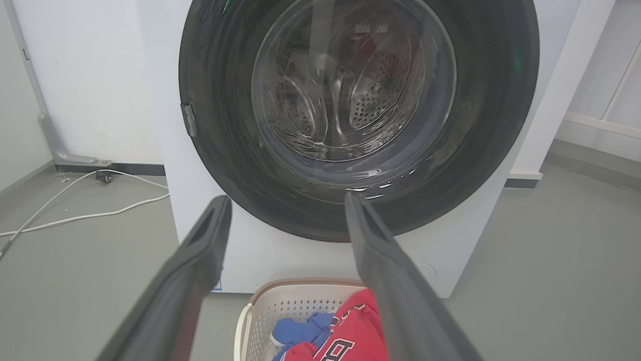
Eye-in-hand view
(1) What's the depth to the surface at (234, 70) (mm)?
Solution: roughly 405 mm
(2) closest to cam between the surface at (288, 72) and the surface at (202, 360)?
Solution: the surface at (288, 72)
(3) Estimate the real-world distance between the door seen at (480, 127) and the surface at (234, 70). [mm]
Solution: roughly 372 mm
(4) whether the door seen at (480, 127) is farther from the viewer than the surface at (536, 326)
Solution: no
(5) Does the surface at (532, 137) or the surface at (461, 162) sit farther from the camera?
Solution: the surface at (532, 137)
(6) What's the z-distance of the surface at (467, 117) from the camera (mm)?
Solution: roughly 443 mm
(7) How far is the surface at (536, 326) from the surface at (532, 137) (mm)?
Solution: roughly 816 mm
